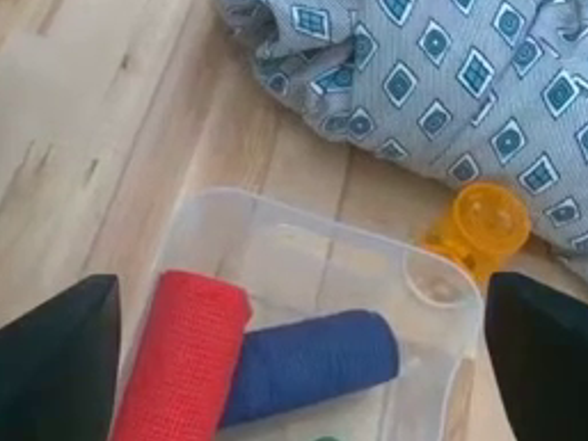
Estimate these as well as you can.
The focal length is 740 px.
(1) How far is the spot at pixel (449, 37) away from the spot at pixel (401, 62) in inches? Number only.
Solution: 1.1
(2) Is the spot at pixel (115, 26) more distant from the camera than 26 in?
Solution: No.
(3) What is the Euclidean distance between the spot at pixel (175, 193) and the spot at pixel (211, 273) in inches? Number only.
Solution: 2.0
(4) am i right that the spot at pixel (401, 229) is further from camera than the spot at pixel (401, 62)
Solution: Yes.
